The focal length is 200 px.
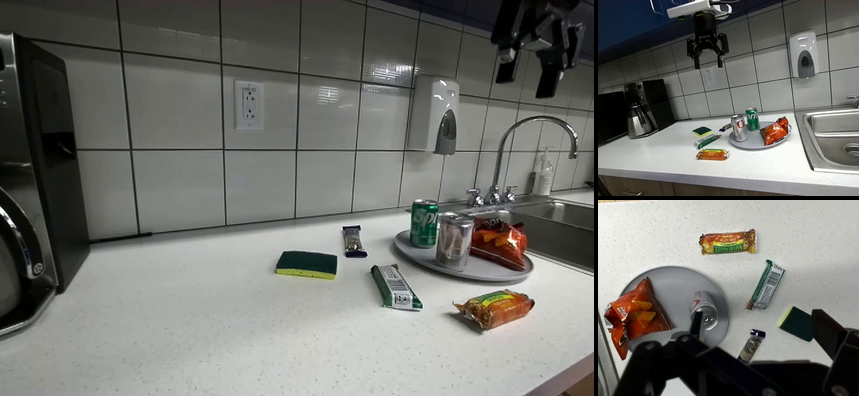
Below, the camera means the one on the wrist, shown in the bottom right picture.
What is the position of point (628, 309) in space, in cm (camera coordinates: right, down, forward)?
(-20.4, 2.3, 39.7)

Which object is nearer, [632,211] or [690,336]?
[690,336]

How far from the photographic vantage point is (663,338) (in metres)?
0.496

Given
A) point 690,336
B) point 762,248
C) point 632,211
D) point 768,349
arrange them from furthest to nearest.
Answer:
point 768,349 → point 762,248 → point 632,211 → point 690,336

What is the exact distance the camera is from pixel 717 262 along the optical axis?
0.467 metres

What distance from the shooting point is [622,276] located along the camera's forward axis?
1.425ft

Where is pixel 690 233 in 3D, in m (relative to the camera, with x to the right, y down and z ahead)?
(-0.083, -0.142, 0.434)

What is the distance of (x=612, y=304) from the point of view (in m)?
0.400

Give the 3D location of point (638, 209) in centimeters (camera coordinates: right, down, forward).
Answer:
(-18.4, -18.1, 39.9)

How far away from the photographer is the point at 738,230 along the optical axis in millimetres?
452

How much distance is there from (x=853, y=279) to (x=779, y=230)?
0.835 ft

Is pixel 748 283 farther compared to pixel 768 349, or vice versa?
pixel 768 349

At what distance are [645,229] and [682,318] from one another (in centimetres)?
22.0

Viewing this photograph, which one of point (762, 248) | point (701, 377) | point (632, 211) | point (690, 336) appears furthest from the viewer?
point (762, 248)

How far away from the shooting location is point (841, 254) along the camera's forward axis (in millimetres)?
518

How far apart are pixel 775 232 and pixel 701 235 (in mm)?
171

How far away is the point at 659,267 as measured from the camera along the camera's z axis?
1.446ft

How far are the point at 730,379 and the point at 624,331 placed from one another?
0.398 meters

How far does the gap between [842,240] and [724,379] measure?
541 mm

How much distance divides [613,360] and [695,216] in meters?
0.409

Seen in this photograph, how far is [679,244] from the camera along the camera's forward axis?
436 mm

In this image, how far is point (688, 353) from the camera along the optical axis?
4.02 inches

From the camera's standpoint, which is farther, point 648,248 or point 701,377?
point 648,248
